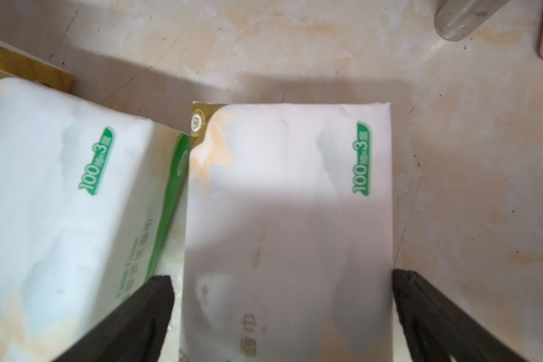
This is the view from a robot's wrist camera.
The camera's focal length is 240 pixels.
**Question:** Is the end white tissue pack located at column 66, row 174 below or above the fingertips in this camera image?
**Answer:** Above.

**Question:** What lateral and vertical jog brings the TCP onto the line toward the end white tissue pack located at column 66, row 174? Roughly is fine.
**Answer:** 9 cm left and 3 cm up.

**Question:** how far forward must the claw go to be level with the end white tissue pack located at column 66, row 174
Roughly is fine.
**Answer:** Roughly 3 cm.

